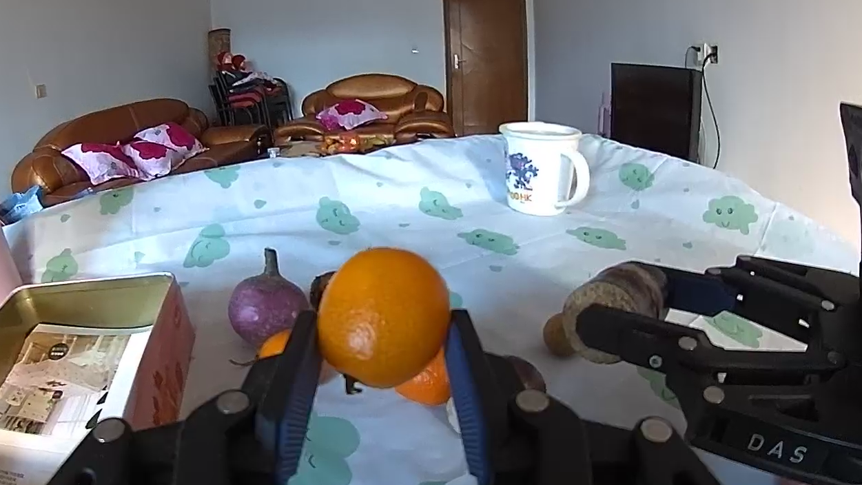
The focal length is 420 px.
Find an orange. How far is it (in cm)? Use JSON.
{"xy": [385, 305], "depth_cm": 10.2}
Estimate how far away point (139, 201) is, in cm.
41.6
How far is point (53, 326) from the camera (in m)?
0.247
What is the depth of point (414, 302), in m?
0.104
